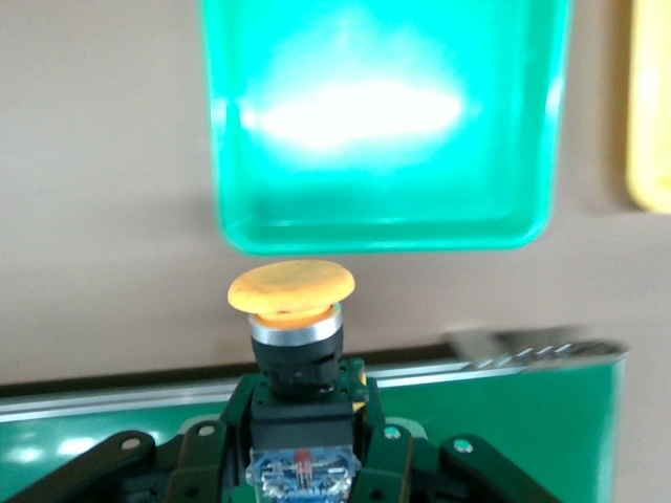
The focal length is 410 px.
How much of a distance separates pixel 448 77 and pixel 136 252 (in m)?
0.285

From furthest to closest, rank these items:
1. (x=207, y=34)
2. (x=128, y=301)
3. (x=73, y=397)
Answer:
(x=128, y=301)
(x=73, y=397)
(x=207, y=34)

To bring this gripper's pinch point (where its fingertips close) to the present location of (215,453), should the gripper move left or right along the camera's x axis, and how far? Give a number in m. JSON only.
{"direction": "left", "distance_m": 0.022}

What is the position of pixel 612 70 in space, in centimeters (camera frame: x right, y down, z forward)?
(21.1, -14.0, 30.8)

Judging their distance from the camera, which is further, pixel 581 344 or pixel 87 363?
pixel 87 363

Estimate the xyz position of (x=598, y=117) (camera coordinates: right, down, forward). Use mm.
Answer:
(204, -106, 316)

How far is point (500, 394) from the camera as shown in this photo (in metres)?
0.293

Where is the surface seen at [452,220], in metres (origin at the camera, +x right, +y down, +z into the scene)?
(0.093, -0.026, 0.329)

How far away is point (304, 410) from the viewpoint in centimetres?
12.7

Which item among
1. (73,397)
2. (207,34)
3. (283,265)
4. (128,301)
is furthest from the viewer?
(128,301)

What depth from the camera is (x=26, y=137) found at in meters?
0.310

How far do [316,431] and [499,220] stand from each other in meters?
0.258

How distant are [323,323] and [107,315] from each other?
11.64 inches

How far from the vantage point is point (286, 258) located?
0.338 m

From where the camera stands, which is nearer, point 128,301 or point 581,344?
point 581,344

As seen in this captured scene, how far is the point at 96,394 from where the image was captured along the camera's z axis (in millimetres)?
300

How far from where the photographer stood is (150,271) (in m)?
0.338

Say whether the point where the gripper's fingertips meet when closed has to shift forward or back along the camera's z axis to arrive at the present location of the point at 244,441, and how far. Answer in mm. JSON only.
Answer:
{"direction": "back", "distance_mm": 33}

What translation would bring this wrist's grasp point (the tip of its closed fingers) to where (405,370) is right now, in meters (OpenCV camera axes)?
(0.061, 0.027, 0.137)

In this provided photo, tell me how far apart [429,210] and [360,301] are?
0.314 feet

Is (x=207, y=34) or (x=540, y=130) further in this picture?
(x=540, y=130)

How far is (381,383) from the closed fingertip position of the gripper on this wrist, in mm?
137

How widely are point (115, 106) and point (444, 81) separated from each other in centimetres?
25.1

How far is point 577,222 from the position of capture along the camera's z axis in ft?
1.101

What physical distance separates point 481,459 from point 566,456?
274mm

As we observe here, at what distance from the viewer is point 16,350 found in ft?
1.152

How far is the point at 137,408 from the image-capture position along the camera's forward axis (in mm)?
290
